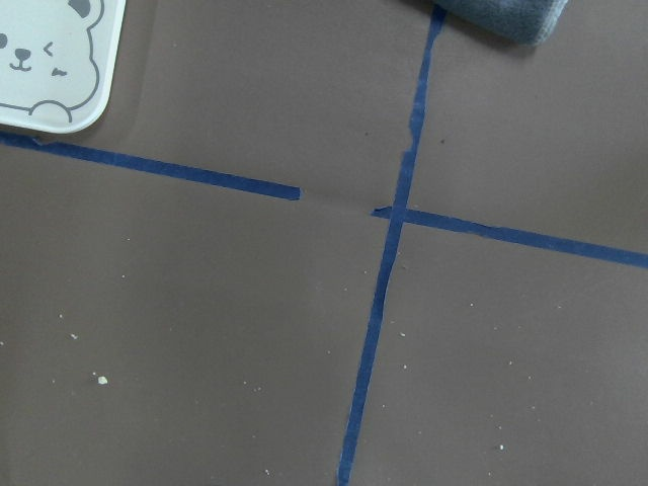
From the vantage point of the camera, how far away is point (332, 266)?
0.340 m

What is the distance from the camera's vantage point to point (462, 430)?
1.117 feet

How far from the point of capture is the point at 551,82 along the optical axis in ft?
1.101

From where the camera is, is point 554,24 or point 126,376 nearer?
point 554,24

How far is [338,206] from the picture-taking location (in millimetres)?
340

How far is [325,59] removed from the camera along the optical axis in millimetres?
338

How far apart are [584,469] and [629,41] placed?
1.022 ft

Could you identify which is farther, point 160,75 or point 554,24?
point 160,75

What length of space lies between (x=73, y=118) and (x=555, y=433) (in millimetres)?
418

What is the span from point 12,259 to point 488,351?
1.166 feet

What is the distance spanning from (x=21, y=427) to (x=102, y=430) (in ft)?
0.201

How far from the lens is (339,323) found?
1.118 ft

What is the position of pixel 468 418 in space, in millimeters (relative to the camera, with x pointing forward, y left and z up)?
(340, -104, -129)

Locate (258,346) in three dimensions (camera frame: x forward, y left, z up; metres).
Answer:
(0.342, 0.049, -0.077)

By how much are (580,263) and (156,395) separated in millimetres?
323

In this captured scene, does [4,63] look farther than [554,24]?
Yes

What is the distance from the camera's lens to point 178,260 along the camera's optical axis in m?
0.342

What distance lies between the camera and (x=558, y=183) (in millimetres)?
337

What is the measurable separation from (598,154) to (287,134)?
0.225 meters

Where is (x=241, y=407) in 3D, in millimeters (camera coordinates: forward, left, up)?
(343, 61, -122)

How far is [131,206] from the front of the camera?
343mm
